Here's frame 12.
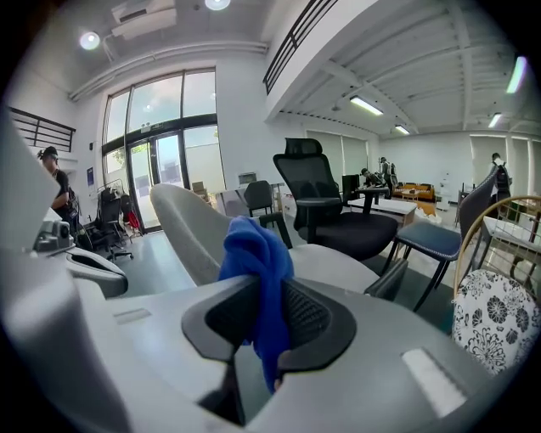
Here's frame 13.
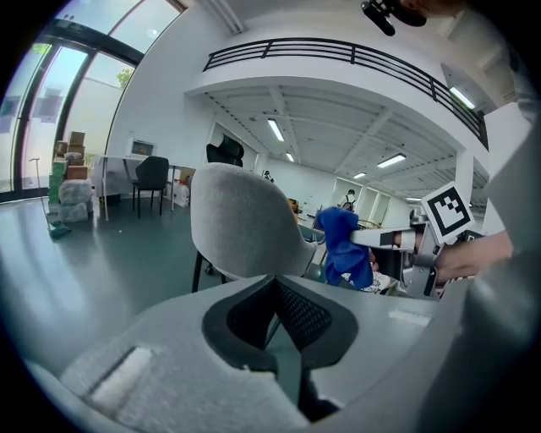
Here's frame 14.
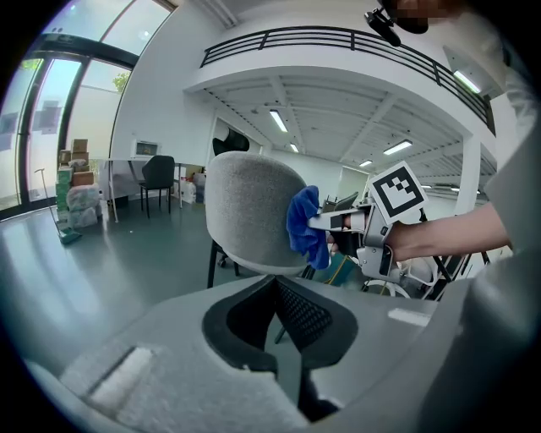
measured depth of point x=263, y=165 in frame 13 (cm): 559
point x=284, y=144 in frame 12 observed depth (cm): 303
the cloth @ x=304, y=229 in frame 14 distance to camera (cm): 24
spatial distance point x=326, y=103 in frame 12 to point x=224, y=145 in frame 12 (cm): 262
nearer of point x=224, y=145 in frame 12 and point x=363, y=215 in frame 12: point x=363, y=215 in frame 12
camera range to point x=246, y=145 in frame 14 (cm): 114
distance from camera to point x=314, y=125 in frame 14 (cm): 320
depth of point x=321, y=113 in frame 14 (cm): 245
